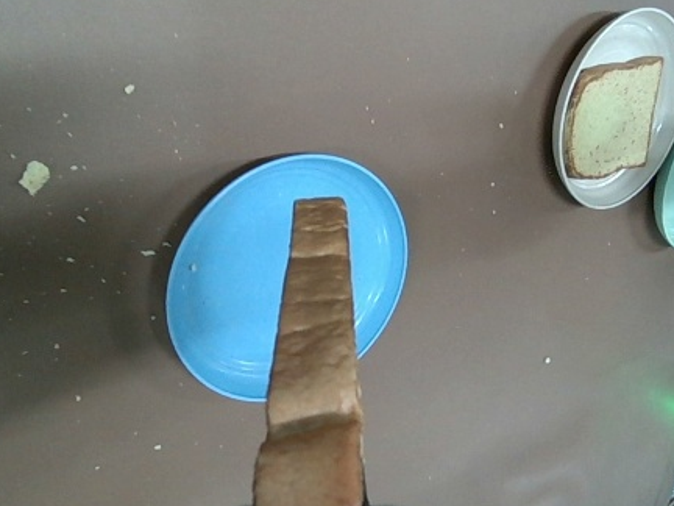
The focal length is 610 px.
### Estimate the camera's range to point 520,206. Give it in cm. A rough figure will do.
59

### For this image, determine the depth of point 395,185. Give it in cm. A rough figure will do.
50

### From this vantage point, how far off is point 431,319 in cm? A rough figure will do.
58

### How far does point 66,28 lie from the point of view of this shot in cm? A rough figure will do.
34

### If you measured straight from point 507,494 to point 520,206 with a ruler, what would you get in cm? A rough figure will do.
40

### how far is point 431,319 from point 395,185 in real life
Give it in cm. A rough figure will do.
15

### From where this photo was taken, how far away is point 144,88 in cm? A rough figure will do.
37

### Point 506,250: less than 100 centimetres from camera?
Yes

